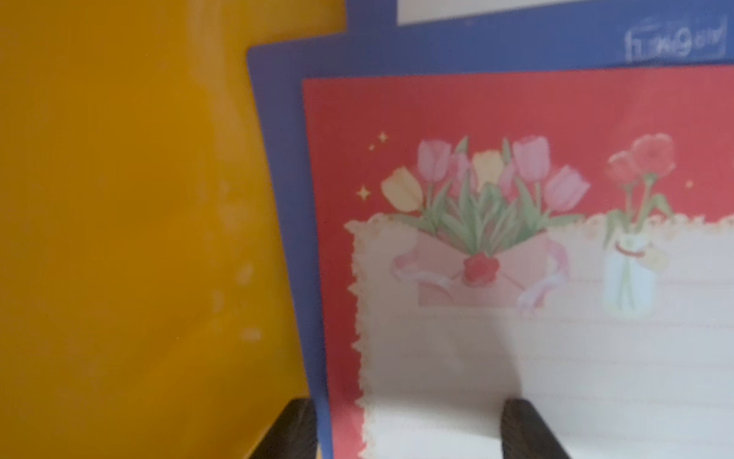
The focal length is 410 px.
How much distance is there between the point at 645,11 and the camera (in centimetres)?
6.3

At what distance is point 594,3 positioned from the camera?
6.4 centimetres

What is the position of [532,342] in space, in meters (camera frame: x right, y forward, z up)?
(0.036, 0.088, -0.023)

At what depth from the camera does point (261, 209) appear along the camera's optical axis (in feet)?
0.292

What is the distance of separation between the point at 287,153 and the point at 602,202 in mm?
63

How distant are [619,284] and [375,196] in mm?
53

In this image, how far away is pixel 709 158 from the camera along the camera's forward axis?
69 mm

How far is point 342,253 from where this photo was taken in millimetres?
89

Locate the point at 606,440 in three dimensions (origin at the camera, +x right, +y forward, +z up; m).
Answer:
(0.055, 0.093, -0.045)

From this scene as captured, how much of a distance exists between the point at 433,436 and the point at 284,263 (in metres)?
0.052

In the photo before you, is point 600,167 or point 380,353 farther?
point 380,353

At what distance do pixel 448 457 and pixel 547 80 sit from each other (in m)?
0.083

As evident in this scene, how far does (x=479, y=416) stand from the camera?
0.097 m

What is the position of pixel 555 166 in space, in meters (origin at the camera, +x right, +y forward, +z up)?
(0.037, 0.075, 0.012)

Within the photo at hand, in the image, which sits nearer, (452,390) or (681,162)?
(681,162)

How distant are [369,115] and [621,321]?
0.215 ft

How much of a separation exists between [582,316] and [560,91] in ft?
0.145

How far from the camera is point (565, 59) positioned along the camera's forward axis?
0.068 m

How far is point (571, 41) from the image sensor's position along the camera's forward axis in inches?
2.62

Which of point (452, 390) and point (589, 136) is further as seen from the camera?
point (452, 390)

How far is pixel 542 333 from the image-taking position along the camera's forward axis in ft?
0.287
